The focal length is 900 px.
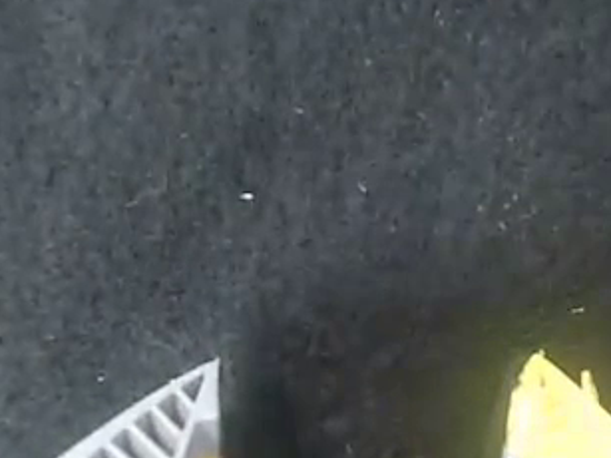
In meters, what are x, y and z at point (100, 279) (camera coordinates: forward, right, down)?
(0.129, -0.029, 0.007)

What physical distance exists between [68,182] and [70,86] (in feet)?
0.044

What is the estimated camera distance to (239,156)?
12.7 cm

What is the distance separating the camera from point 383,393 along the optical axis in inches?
4.91

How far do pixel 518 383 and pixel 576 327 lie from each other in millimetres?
11

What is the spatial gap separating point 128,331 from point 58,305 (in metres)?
0.011

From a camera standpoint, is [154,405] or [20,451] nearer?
[154,405]

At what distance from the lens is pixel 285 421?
0.126 meters

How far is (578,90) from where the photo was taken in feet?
0.397

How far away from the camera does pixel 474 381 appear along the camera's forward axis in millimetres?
123

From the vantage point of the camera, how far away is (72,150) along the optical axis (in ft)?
0.424

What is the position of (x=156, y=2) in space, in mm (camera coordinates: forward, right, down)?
(128, -21, -31)

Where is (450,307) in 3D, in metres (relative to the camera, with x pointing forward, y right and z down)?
(0.123, 0.020, 0.011)

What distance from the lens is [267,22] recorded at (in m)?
0.126

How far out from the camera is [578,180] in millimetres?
121

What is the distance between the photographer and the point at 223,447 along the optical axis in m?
0.125

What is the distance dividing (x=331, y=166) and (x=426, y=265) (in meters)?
0.019

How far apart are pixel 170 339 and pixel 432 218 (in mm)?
41

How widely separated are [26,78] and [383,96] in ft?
0.165
